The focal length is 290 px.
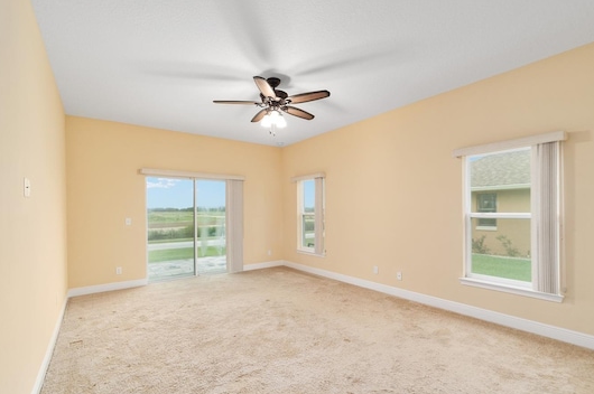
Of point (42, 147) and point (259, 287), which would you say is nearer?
point (42, 147)

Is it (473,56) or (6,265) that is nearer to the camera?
(6,265)

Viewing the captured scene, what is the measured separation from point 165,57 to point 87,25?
61 cm

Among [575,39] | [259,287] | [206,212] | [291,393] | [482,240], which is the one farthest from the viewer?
[206,212]

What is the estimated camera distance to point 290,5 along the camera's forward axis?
2.16m

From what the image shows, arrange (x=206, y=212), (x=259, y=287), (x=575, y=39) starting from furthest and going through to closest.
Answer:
(x=206, y=212)
(x=259, y=287)
(x=575, y=39)

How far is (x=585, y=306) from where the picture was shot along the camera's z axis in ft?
8.27

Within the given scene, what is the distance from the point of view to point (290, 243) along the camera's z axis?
6409mm

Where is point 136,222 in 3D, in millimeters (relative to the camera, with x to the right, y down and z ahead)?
(-2691, 435, 5004)

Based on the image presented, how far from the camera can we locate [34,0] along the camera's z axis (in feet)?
6.98

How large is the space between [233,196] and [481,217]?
4369 millimetres

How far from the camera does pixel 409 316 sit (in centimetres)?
336

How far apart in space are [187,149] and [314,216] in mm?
2704

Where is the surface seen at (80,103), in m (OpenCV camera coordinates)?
(-2.87, -1.23, 4.04)

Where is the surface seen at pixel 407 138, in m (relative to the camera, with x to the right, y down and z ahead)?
(1.56, -0.82, 4.10)

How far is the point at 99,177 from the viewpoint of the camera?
4.71 m

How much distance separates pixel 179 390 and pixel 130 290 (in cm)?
318

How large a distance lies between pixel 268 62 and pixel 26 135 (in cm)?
198

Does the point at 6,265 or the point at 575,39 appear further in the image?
the point at 575,39

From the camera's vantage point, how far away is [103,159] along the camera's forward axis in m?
4.76

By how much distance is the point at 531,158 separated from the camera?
289 cm

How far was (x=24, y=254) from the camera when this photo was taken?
6.17ft

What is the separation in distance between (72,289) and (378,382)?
178 inches
